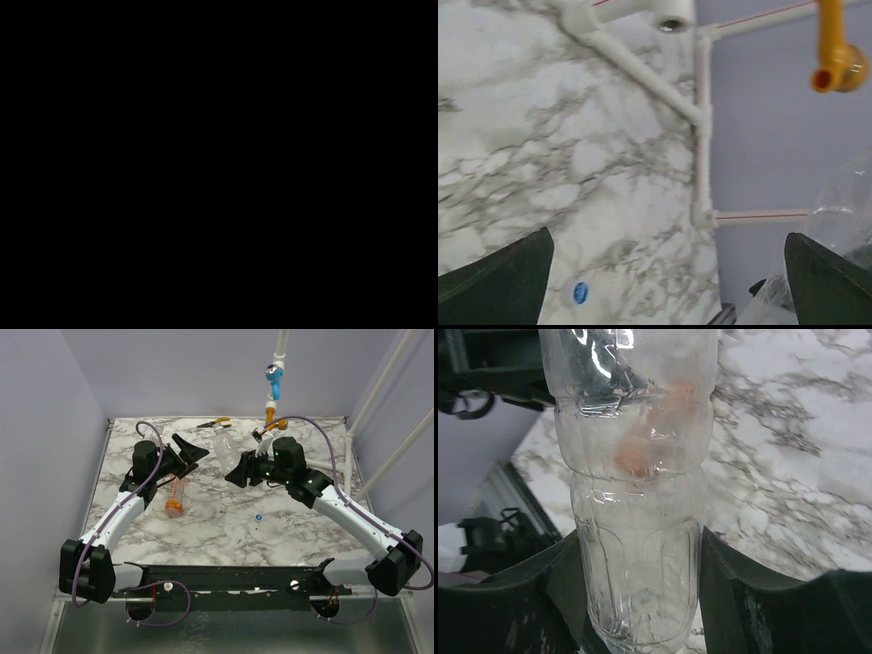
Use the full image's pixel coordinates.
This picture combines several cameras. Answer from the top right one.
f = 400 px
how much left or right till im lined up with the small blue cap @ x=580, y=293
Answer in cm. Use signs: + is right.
-11.1
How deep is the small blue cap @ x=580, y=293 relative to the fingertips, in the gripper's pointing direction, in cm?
11.4
